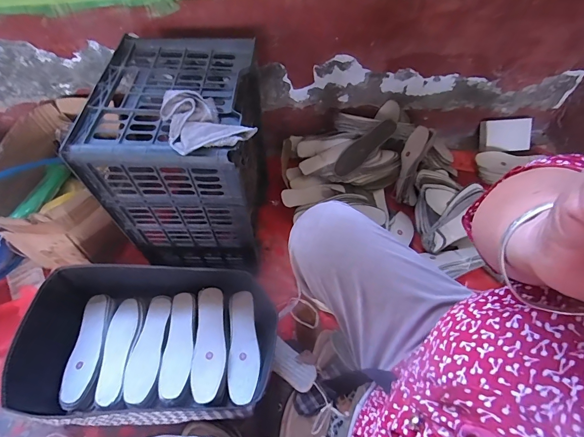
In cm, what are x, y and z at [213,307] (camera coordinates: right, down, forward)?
(-18.4, 20.8, 80.3)

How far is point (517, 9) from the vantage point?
79.1cm

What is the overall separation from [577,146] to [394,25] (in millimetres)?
734

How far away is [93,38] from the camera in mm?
790

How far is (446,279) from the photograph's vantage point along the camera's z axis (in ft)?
1.49

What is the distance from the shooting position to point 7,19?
737 millimetres

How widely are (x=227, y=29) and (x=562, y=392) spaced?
88.1 cm

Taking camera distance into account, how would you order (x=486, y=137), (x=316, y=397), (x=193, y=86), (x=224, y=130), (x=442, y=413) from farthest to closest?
(x=486, y=137), (x=316, y=397), (x=193, y=86), (x=224, y=130), (x=442, y=413)

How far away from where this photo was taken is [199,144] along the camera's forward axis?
0.51 m

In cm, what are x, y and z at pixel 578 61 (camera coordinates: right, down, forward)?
(79.3, -43.5, 92.5)

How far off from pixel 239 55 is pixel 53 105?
581 mm

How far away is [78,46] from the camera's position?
80.1 centimetres

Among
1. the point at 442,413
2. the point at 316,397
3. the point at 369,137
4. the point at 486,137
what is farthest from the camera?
the point at 486,137

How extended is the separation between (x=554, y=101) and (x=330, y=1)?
806 mm

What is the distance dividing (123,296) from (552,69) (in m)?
1.32

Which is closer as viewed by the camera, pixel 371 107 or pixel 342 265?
pixel 342 265

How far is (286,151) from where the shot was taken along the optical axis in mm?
1075

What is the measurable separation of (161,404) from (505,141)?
4.102 ft

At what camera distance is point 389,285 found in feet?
1.43

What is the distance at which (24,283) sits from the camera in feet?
3.00

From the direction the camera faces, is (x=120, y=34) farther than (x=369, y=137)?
No

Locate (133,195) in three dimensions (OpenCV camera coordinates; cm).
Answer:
(-29.3, -4.3, 62.4)
